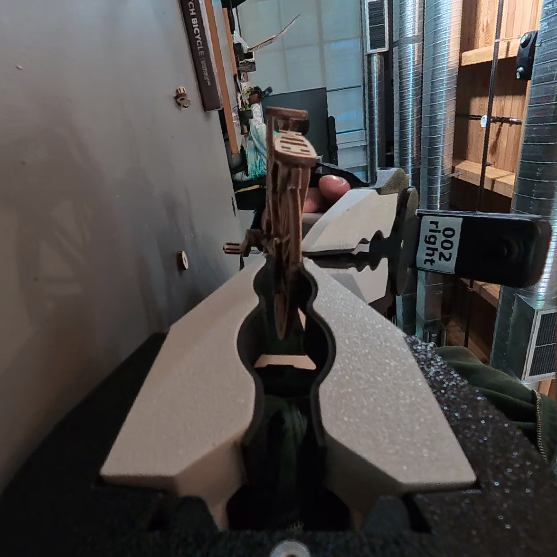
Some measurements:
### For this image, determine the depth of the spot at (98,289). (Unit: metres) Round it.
0.11 metres.

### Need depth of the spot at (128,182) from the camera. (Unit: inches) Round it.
6 inches.

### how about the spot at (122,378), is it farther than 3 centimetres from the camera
Yes.

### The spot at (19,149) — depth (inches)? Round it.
4 inches.

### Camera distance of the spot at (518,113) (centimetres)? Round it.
405 centimetres.

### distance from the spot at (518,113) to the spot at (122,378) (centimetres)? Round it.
501 centimetres.

